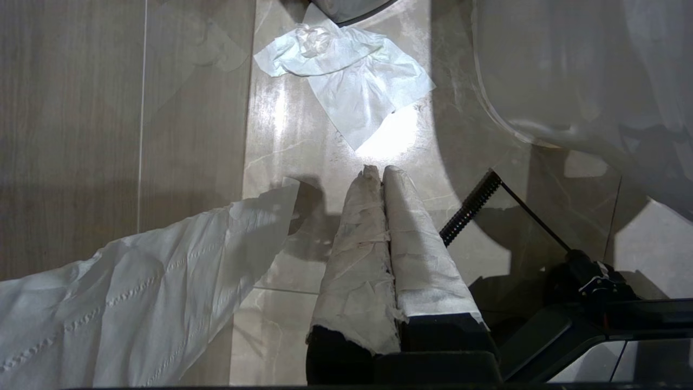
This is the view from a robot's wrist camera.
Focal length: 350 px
Tell me the distance from the viewpoint to the point at (32,106).
Around 184 millimeters.
Which is closer to the camera if you compare the point at (451,53) and the point at (199,136)?
The point at (199,136).
What's the camera's distance to the point at (564,176)?
Around 562 millimeters.
From where this photo was taken, how far away is the point at (202,20)?
Around 366 millimeters.
Report the depth value at the point at (58,301).
Around 84 millimeters.
